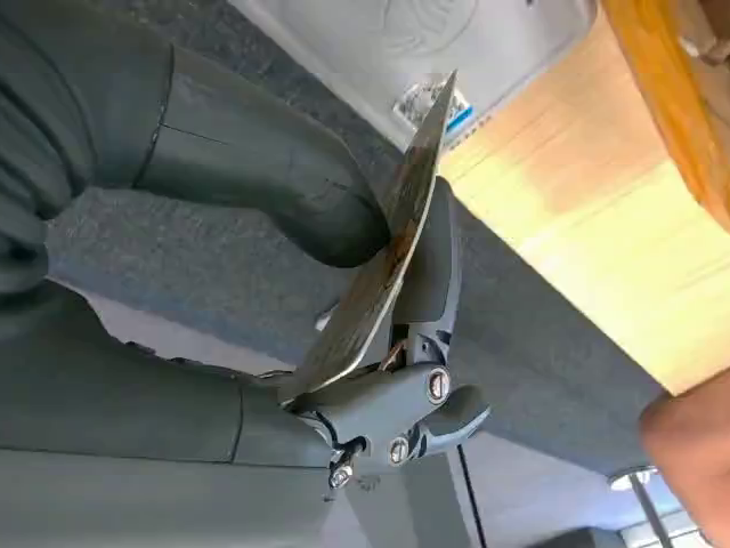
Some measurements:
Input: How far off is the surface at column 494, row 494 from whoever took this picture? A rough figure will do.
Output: It's about 337 cm away.
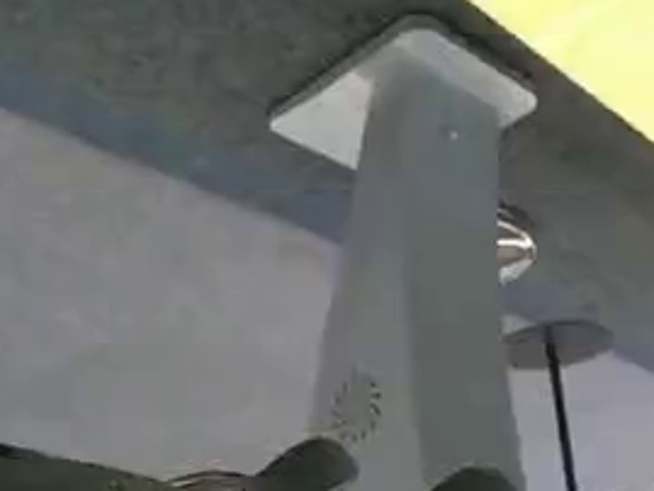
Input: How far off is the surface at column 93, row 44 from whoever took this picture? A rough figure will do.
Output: It's about 153 cm away.
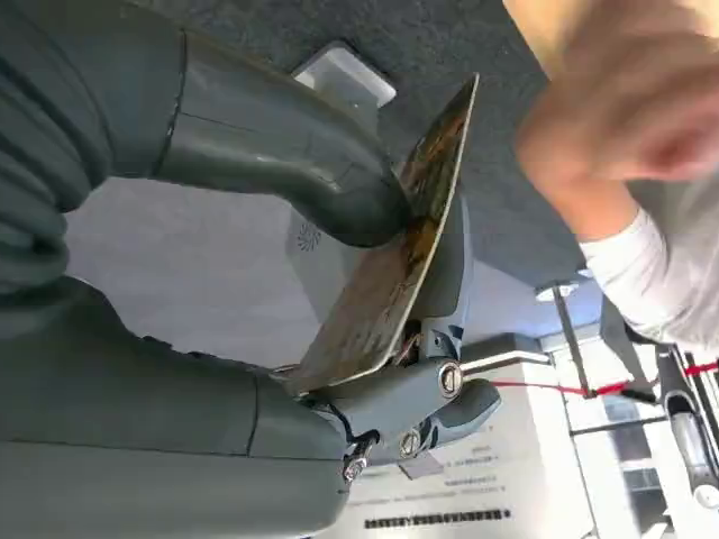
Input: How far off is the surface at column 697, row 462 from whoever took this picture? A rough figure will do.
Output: It's about 144 cm away.
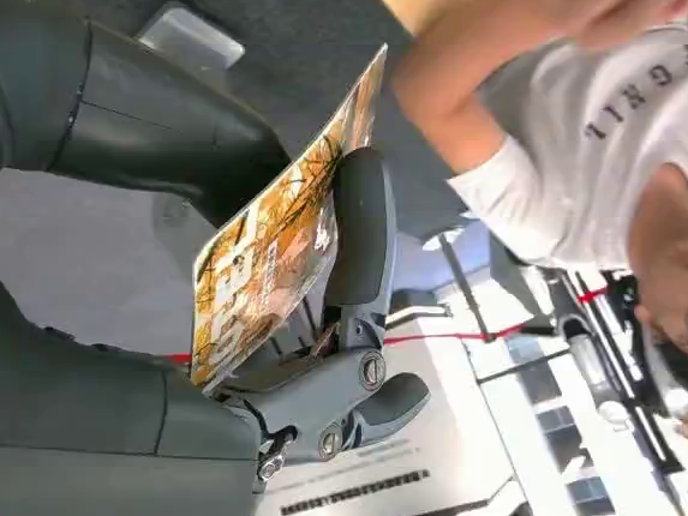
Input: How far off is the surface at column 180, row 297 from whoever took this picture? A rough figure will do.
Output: It's about 352 cm away.
